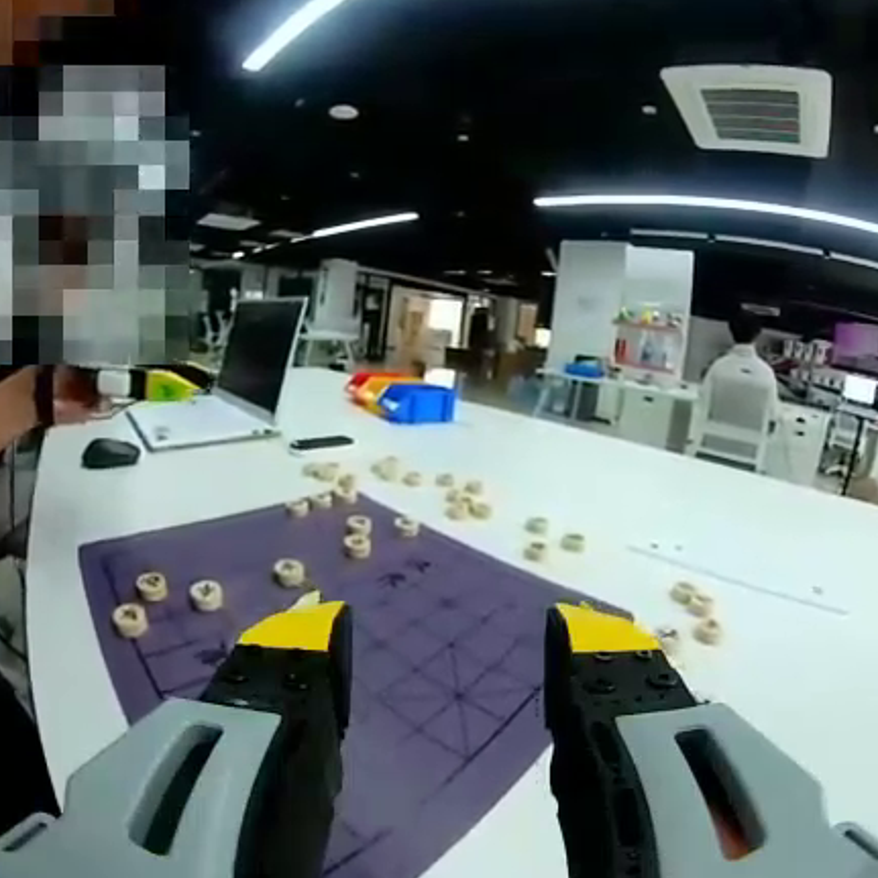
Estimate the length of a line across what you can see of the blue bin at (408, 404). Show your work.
Physical size ≈ 18.7 cm
Edge pixels: (377, 403), (455, 403)
Size in pixels = 455 − 377 = 78 px
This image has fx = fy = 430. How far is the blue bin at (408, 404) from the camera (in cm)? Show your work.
Distance from the camera = focal length × physical size ÷ size in pixels = 430 × 18.7 ÷ 78 = 103.1 cm
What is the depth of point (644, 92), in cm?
181.1
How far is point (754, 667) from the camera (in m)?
0.238
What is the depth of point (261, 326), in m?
0.842
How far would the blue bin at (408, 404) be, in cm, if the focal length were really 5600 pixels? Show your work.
Distance from the camera = focal length × physical size ÷ size in pixels = 5600 × 18.7 ÷ 78 = 1342.6 cm
